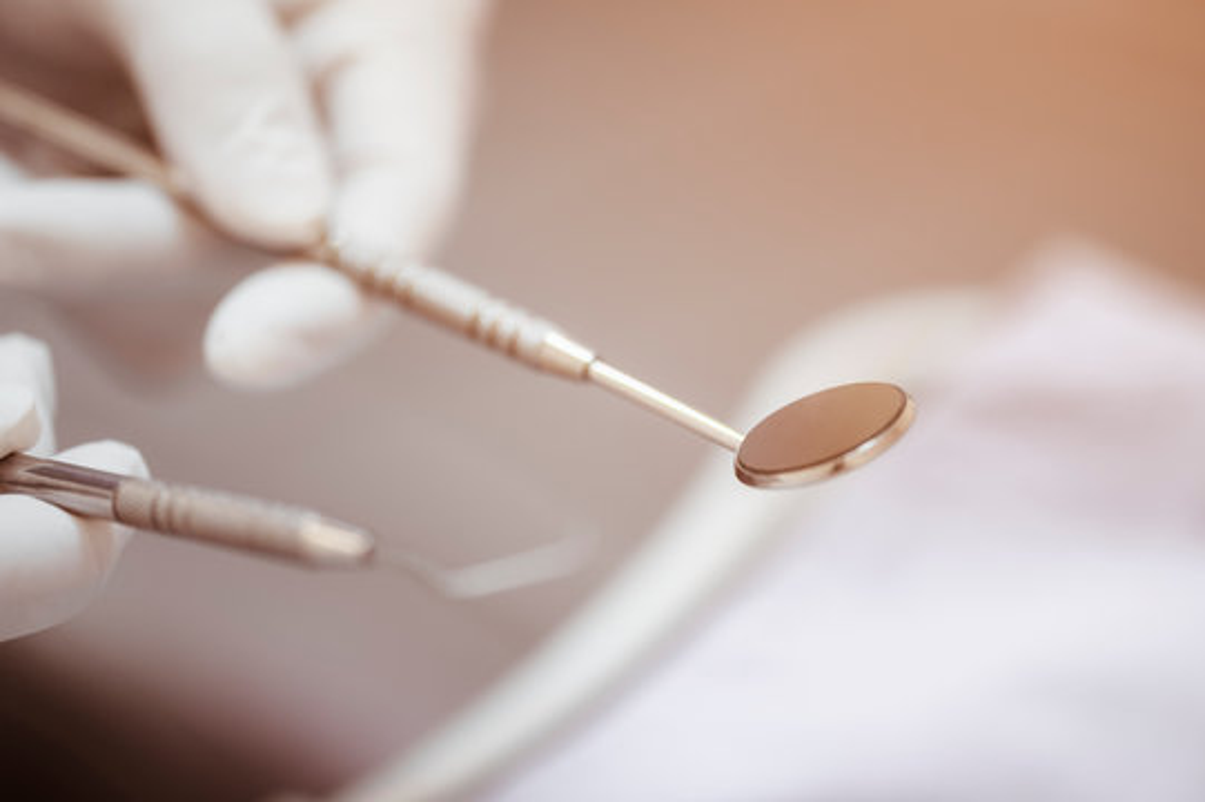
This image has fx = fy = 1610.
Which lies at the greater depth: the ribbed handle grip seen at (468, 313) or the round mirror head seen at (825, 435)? the ribbed handle grip
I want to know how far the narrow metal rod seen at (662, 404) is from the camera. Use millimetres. 208 mm
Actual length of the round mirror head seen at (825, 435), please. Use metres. 0.022 m
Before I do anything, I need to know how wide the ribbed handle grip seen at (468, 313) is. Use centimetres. 0.7 cm
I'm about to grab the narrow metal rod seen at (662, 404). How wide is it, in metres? 0.003 m
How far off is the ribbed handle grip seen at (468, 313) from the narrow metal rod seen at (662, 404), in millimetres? 36 mm
